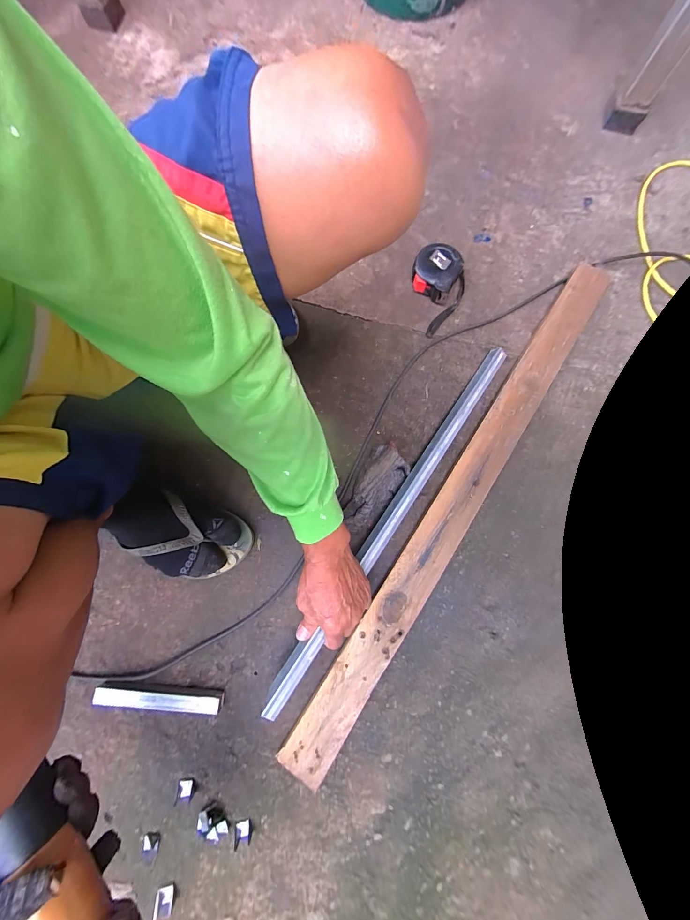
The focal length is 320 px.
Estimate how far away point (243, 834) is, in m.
0.397
